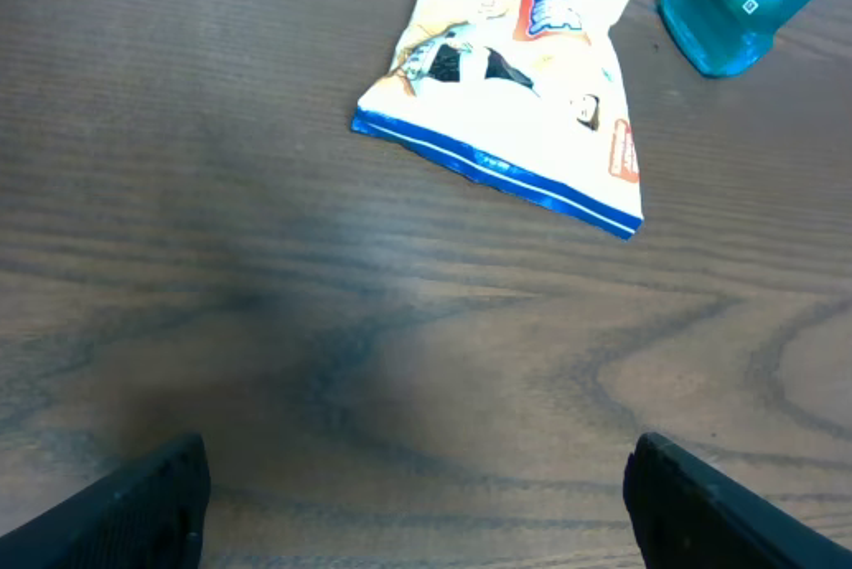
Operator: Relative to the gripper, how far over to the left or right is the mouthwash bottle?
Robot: 179 mm right
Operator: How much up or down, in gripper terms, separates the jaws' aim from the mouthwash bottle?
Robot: 74 mm up
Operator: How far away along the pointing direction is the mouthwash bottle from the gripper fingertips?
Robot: 267 mm
